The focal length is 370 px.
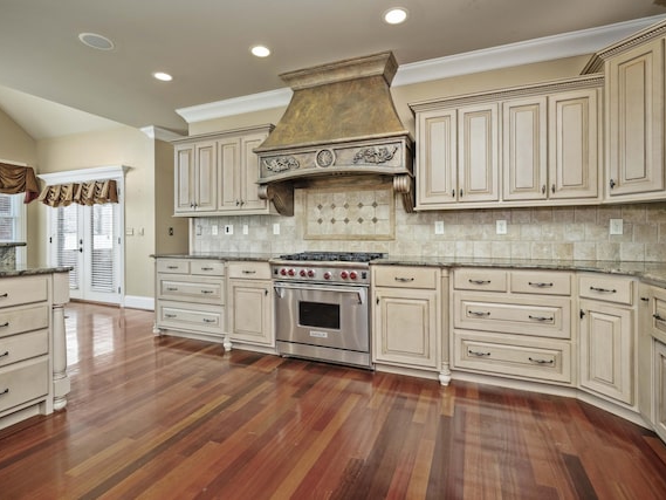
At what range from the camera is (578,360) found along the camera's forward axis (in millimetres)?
2447

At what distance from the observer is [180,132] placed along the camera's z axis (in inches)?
229

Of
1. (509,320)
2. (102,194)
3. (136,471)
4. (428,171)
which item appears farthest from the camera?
(102,194)

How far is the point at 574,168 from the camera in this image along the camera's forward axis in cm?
271

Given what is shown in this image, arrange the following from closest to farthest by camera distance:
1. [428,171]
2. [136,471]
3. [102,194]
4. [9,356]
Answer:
[136,471]
[9,356]
[428,171]
[102,194]

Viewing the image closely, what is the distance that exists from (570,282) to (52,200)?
25.3 ft

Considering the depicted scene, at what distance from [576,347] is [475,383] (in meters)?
0.72

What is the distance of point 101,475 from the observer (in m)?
1.71

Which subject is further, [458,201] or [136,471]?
[458,201]

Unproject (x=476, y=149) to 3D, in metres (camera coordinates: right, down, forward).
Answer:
(1.15, -0.81, 2.95)

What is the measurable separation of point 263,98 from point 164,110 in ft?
4.74

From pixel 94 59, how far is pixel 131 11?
0.99 meters

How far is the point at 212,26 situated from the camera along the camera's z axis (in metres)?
2.73

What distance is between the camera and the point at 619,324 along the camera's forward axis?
87.1 inches

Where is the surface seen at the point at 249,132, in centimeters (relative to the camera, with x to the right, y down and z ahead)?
(-88, -124, 390)

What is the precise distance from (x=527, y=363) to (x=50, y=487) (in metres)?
2.80

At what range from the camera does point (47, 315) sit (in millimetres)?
2284

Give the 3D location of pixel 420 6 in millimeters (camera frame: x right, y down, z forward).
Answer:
(597, -1658, 2501)

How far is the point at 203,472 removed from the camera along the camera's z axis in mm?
1731

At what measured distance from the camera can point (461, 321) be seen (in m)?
2.75

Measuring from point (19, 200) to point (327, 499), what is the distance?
8025 mm

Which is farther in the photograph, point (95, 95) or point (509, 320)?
point (95, 95)

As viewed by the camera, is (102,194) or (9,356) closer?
(9,356)
